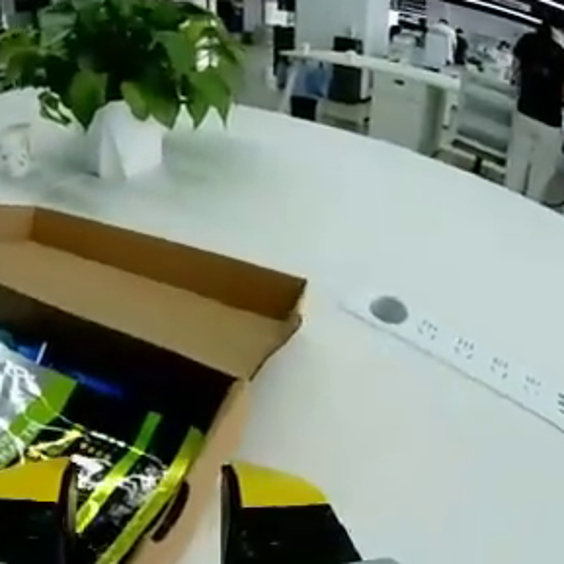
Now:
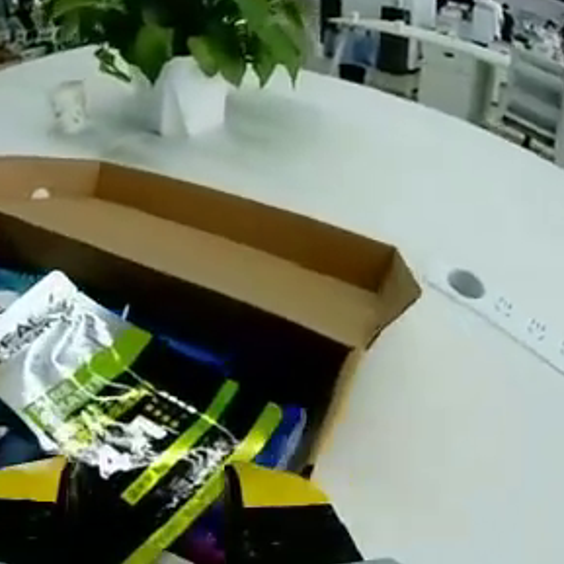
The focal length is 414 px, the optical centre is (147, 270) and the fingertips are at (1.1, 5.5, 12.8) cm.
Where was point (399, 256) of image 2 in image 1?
[307, 288]
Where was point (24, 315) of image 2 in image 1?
out of view
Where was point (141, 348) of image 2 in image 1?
[68, 394]
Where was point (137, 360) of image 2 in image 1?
[66, 405]
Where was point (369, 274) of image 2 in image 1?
[282, 306]
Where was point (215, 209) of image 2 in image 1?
[143, 252]
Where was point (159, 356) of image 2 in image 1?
[85, 399]
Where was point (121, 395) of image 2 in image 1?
[56, 439]
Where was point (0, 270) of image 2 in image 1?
out of view
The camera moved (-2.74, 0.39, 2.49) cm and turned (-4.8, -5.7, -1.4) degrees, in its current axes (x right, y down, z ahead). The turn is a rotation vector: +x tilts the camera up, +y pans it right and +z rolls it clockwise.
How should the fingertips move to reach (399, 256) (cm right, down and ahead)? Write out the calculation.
Match in image 1: (307, 288)
Lens distortion: too large to triangulate
Depth by eye: about 25.4 cm
Right of the camera: about 17.8 cm
Down from the camera: about -1.0 cm
From the fingertips = (right, down, depth) - fingertips = (17.8, -1.0, 25.4) - (1.1, 5.5, 12.8) = (16.7, -6.5, 12.6) cm
Between the fingers? no
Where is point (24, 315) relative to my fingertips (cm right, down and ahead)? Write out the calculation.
Match in image 1: out of view, so can't triangulate
Depth by eye: about 22.7 cm
Right of the camera: about -7.0 cm
Down from the camera: about 2.5 cm
From the fingertips = (right, down, depth) - fingertips = (-7.0, 2.5, 22.7) - (1.1, 5.5, 12.8) = (-8.1, -3.0, 9.9) cm
Between the fingers? no
